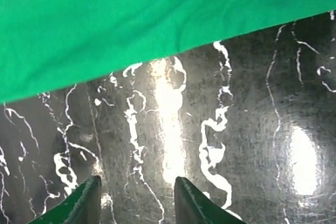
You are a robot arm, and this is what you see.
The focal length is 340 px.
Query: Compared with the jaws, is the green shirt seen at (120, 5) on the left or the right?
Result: For the green shirt seen at (120, 5), it's left.
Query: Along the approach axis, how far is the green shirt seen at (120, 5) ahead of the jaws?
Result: About 0.188 meters, forward only.
